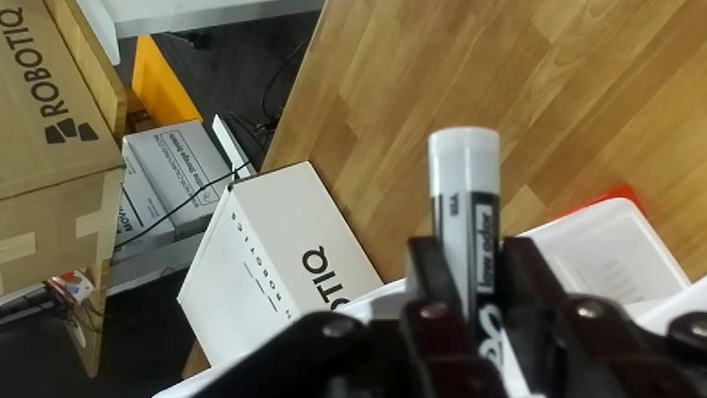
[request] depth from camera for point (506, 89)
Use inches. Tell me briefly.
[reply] In this image, the depth of point (506, 89) is roughly 21.9 in.
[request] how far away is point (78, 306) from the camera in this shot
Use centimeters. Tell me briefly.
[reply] From the lens, point (78, 306) is about 175.8 cm away.
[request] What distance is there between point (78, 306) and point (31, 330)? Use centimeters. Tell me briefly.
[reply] As the crow flies, point (78, 306) to point (31, 330) is 40.6 cm.
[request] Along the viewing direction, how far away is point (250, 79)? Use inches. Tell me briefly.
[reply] From where the picture was taken, point (250, 79) is about 92.6 in away.
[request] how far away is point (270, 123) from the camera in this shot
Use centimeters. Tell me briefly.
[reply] The depth of point (270, 123) is 231.1 cm.
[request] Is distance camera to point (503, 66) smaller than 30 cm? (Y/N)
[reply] N.
